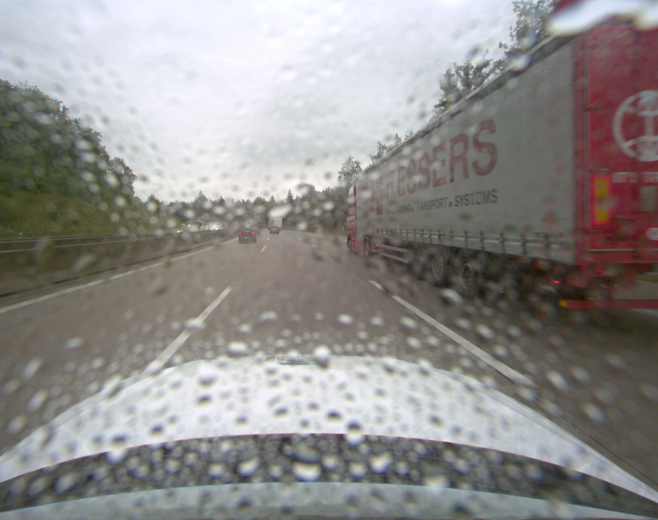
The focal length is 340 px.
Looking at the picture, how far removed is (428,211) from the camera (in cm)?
879

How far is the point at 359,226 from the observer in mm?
17367

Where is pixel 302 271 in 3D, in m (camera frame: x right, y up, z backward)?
(-0.92, -0.35, -11.52)

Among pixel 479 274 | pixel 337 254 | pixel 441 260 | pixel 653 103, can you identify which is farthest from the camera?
pixel 337 254

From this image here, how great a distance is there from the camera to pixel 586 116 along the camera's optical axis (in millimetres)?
3939

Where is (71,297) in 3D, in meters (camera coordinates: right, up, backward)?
(-5.78, -0.85, -7.21)

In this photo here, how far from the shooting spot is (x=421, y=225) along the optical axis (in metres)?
9.34

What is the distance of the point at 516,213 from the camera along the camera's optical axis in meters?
5.57

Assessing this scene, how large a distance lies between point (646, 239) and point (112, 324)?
6.88 m

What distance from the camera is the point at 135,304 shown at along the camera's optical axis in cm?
664

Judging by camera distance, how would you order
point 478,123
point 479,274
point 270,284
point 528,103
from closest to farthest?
point 528,103
point 478,123
point 479,274
point 270,284

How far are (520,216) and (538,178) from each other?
156cm

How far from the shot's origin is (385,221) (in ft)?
41.4

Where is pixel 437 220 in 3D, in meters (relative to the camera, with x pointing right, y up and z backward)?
(2.47, 0.94, -8.29)

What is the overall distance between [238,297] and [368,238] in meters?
9.14

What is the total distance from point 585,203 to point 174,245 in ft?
64.3

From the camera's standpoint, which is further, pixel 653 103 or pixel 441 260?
pixel 441 260

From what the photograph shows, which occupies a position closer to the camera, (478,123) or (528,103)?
(528,103)

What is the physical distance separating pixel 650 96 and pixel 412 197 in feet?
20.7

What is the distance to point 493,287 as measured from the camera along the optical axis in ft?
21.4

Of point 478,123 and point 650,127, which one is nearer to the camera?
point 650,127

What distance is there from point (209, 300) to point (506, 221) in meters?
5.65

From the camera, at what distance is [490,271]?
653 centimetres
